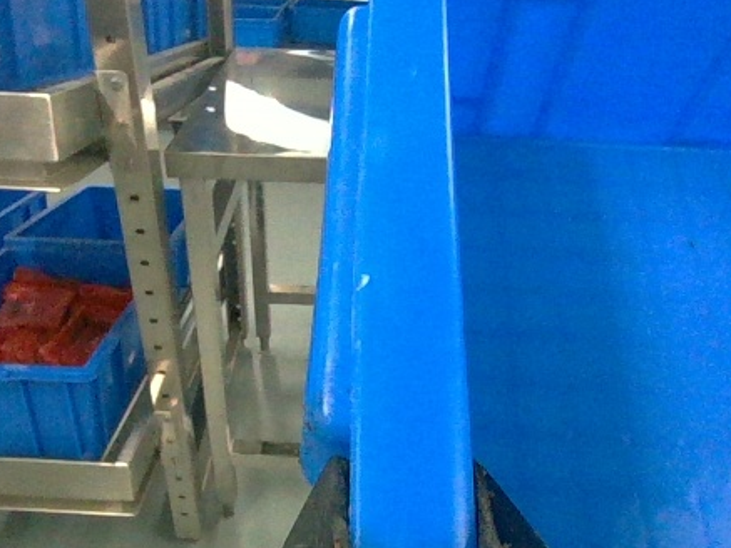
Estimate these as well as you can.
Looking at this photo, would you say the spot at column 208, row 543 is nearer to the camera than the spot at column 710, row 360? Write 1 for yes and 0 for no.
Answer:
0
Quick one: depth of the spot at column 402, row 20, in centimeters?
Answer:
13.2
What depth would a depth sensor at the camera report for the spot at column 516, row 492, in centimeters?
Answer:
23.5
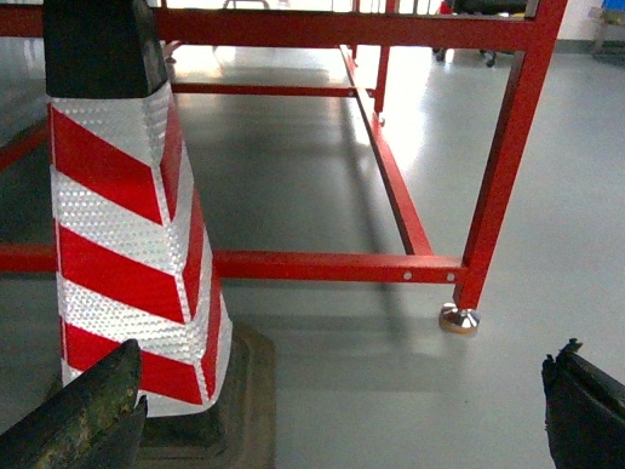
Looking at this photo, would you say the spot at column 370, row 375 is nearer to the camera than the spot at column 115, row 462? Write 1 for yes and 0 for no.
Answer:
0
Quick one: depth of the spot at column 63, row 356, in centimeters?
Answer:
58.6
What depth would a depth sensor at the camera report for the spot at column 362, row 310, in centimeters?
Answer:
97.8
